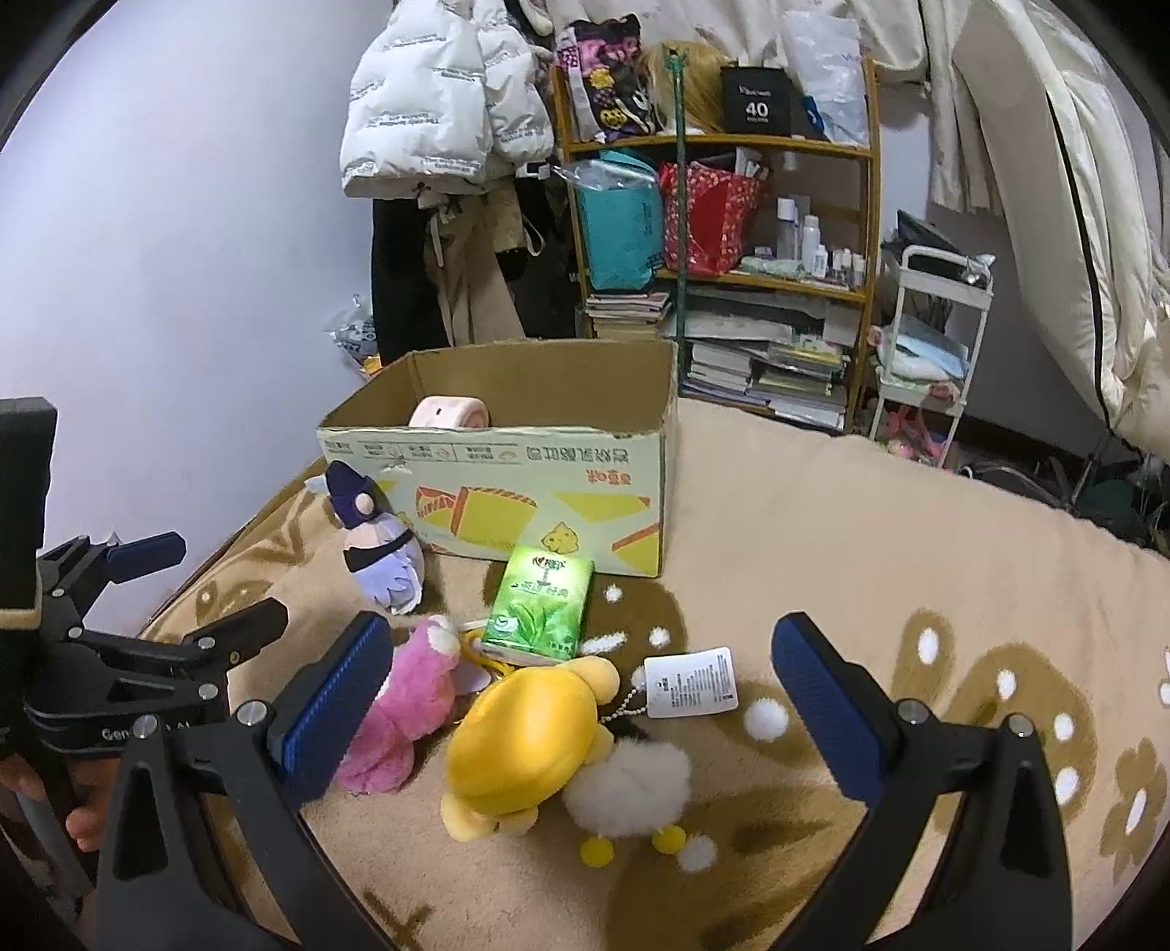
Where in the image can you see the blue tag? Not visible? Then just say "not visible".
not visible
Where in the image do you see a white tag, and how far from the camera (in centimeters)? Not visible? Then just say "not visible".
(692, 684), 23.5 cm
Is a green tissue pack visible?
yes
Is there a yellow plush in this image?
yes
